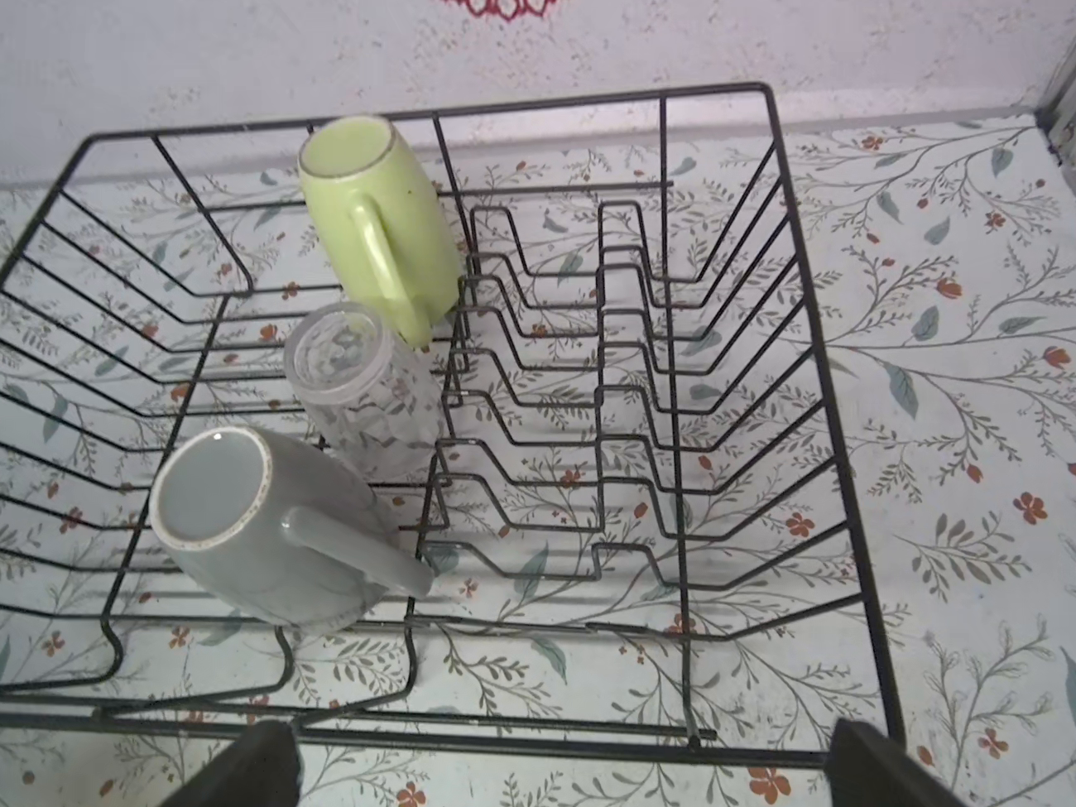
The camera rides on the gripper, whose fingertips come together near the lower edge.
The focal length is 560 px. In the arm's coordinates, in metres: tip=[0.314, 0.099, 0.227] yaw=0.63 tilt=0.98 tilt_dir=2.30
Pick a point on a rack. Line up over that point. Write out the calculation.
Rack: pixel (629, 517)
Going straight down, the gripper lands at: (625, 771)
Offset right in the image ≈ 0.008 m
Offset up in the image ≈ 0.128 m
Image right, in the arm's axes = (cos(yaw), sin(yaw)) = (cos(0.63), sin(0.63)) = (0.808, 0.589)
Image up, in the arm's axes = (-sin(yaw), cos(yaw)) = (-0.589, 0.808)
Move = offset right × image right + offset up × image up = 0.008 × (0.808, 0.589) + 0.128 × (-0.589, 0.808) = (-0.069, 0.108) m
New position = tip + move = (0.314, 0.099) + (-0.069, 0.108) = (0.245, 0.207) m
Length of the move = √((-0.069)² + 0.108²) = 0.128 m
Already lined up (within 0.02 m)? 0.128 ≥ 0.02, so no
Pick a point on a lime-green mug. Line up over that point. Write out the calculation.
Lime-green mug: pixel (369, 193)
Going straight down, the gripper lands at: (625, 771)
Offset right in the image ≈ -0.125 m
Offset up in the image ≈ 0.261 m
Image right, in the arm's axes = (cos(yaw), sin(yaw)) = (cos(0.63), sin(0.63)) = (0.808, 0.589)
Image up, in the arm's axes = (-sin(yaw), cos(yaw)) = (-0.589, 0.808)
Move = offset right × image right + offset up × image up = -0.125 × (0.808, 0.589) + 0.261 × (-0.589, 0.808) = (-0.255, 0.137) m
New position = tip + move = (0.314, 0.099) + (-0.255, 0.137) = (0.059, 0.236) m
Length of the move = √((-0.255)² + 0.137²) = 0.289 m
Already lined up (within 0.02 m)? 0.289 ≥ 0.02, so no
